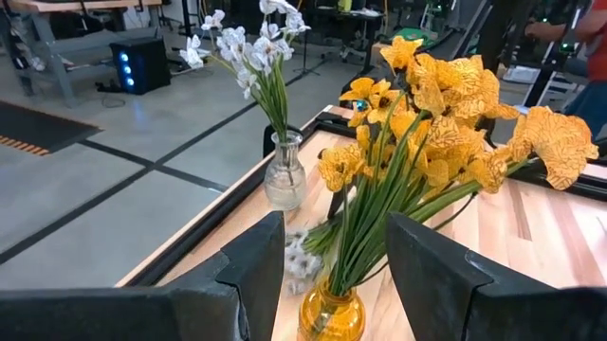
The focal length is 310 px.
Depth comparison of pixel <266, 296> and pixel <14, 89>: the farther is pixel <14, 89>.
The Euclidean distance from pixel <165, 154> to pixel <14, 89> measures 2.14 meters.
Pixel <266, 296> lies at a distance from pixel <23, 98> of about 3.92 meters.
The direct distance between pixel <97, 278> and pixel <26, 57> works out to 2.87 meters.
